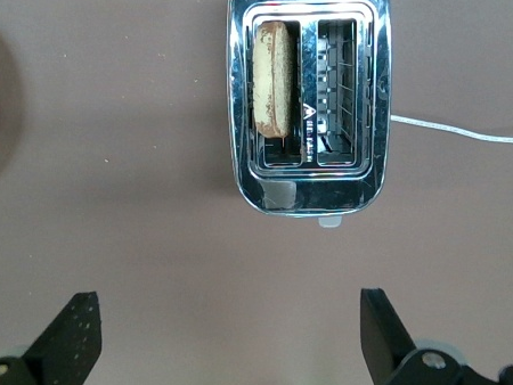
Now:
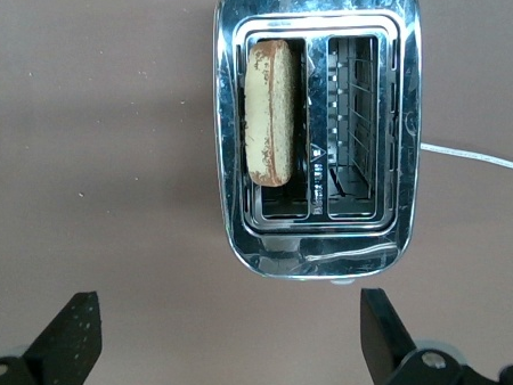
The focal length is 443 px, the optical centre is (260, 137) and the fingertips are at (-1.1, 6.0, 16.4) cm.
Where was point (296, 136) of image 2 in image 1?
[293, 105]
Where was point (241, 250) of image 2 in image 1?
[247, 191]
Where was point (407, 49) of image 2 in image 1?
[379, 29]
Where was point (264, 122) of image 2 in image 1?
[267, 82]
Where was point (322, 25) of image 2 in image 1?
[312, 11]
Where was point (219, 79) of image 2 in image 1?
[232, 52]
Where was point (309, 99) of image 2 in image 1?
[302, 69]
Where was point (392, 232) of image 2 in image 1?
[369, 177]
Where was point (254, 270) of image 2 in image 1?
[258, 208]
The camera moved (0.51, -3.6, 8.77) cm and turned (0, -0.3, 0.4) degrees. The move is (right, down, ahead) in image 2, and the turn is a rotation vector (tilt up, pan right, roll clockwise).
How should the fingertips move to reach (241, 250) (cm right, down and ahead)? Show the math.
Same point in image 1: (247, 191)
Lens distortion: small
Without the rotation = (247, 191) rotated by (0, 0.3, -0.4) degrees = (250, 191)
Disparity in y = 191 - 250 = -59 px
Pixels from centre = 191 - 137 = 54 px
Depth = (focal length · move down - pixels from centre · move ahead) / disparity = (443 · (-3.6) - 54 · 8.77) / (-59) = (-1594.8 - 473.58) / (-59) = -2068.38 / (-59) = 35.1 cm
Right of the camera = (x - centre x) · depth / focal length = (241 - 260) · 35.1 / 443 = -1.5 cm
Down from the camera = (y - centre y) · depth / focal length = (250 - 137) · 35.1 / 443 = 9.0 cm
Offset = (right, down, depth) - fingertips = (-1.5, 9.0, 35.1) - (-1.1, 6.0, 16.4) = (-0.4, 3.0, 18.7) cm
Is that point where the fingertips would close? no
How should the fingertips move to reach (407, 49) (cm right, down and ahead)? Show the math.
Same point in image 1: (379, 29)
Lens distortion: small
Without the rotation = (379, 29) rotated by (0, 0.3, -0.4) degrees = (381, 28)
Disparity in x = 381 - 407 = -26 px
Pixels from centre = 381 - 260 = 121 px
Depth = (focal length · move right - pixels from centre · move ahead) / disparity = (443 · 0.51 - 121 · 8.77) / (-26) = (225.93 - 1061.17) / (-26) = -835.24 / (-26) = 32.1 cm
Right of the camera = (x - centre x) · depth / focal length = (407 - 260) · 32.1 / 443 = 10.7 cm
Down from the camera = (y - centre y) · depth / focal length = (49 - 137) · 32.1 / 443 = -6.4 cm
Offset = (right, down, depth) - fingertips = (10.7, -6.4, 32.1) - (-1.1, 6.0, 16.4) = (11.8, -12.4, 15.7) cm
Is that point where the fingertips would close? no
